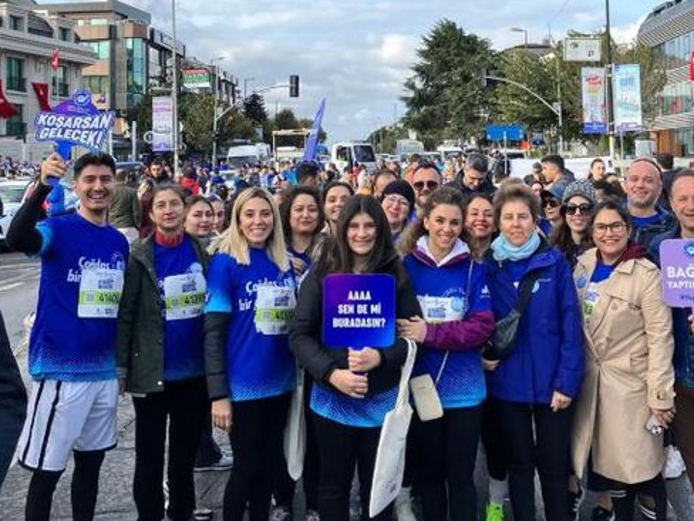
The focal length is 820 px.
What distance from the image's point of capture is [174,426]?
4.35 m

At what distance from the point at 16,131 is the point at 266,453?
66.1 meters

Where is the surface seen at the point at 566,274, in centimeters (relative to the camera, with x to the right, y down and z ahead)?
(110, 7, 406)

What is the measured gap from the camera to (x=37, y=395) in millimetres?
3847

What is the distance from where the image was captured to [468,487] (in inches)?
156

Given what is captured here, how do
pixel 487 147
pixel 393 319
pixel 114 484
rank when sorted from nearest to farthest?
pixel 393 319 < pixel 114 484 < pixel 487 147

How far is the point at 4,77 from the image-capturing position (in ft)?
209

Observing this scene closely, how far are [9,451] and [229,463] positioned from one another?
3520mm

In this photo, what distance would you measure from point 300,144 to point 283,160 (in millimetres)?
31938

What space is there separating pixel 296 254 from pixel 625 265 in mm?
1834

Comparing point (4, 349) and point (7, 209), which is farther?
point (7, 209)

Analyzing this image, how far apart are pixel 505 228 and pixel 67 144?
3.16m

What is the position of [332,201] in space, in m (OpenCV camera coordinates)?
(-0.10, -0.42, 5.80)

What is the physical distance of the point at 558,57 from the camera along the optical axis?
5447 centimetres

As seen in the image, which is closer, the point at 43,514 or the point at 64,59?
the point at 43,514

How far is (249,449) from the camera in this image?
4.06 meters

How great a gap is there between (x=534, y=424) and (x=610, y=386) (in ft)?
1.81

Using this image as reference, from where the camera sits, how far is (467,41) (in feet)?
259

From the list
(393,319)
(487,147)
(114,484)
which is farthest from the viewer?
(487,147)

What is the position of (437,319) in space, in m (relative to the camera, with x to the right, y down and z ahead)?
(0.43, 0.28, 3.94)

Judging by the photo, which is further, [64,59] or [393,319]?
[64,59]

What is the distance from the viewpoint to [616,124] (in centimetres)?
2385

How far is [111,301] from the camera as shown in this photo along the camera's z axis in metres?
4.01
